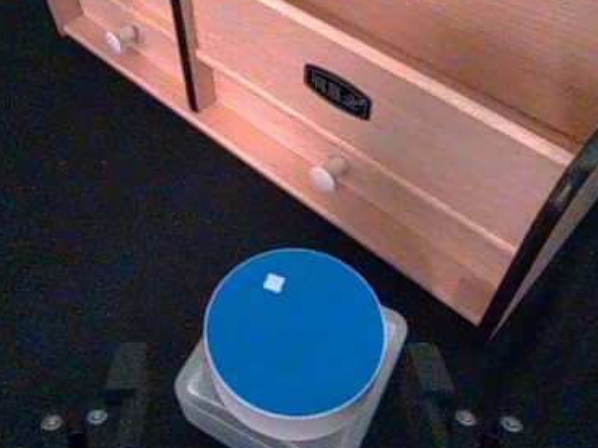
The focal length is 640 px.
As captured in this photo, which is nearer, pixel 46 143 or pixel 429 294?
pixel 429 294

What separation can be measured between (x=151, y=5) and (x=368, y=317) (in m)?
0.180

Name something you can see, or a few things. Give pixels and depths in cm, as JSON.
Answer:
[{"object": "watermelon frost", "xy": [294, 343], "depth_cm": 18.7}]

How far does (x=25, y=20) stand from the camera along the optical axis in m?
0.357

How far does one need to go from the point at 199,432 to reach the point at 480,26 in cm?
18.0

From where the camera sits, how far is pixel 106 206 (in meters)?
0.283

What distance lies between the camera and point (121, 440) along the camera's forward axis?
13.2cm

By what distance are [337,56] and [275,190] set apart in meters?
0.087

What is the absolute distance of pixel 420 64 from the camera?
0.272m

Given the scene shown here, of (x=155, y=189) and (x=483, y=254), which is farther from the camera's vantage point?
(x=155, y=189)

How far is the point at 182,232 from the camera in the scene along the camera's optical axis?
0.904ft

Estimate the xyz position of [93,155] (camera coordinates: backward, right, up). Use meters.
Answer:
(-0.300, -0.099, 0.033)

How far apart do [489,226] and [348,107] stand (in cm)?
6.3

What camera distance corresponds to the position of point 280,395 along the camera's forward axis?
0.179 m

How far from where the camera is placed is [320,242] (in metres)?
0.274

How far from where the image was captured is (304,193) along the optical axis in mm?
281

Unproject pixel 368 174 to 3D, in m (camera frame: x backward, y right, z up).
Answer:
(-0.256, 0.027, 0.020)

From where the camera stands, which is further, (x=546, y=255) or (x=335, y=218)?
(x=335, y=218)
